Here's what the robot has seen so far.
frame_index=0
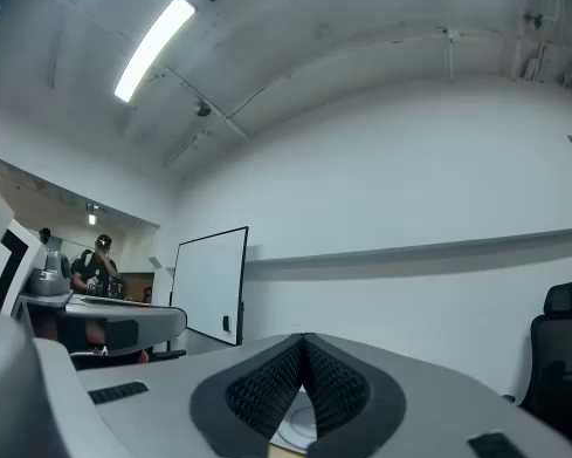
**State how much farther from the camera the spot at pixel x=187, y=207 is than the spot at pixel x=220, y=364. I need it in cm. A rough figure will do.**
264

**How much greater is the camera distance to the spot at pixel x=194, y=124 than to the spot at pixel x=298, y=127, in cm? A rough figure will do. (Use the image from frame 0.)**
44

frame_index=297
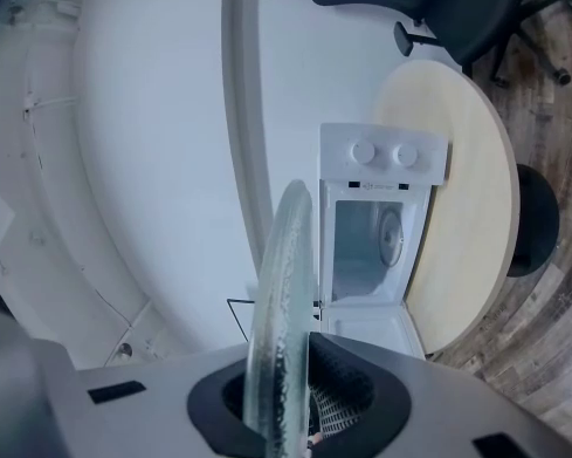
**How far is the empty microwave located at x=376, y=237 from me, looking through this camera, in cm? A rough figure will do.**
57

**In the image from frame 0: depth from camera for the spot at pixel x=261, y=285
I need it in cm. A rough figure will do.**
147

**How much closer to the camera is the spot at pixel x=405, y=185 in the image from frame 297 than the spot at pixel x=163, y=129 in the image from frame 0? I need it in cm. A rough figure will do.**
196

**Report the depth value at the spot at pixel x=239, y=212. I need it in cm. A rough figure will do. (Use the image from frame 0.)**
179

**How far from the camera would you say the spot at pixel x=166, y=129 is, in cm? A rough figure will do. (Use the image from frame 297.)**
92

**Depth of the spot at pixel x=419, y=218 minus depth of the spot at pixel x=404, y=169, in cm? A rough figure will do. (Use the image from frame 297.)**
5

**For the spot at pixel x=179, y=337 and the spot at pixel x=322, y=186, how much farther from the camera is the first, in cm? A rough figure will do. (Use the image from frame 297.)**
199

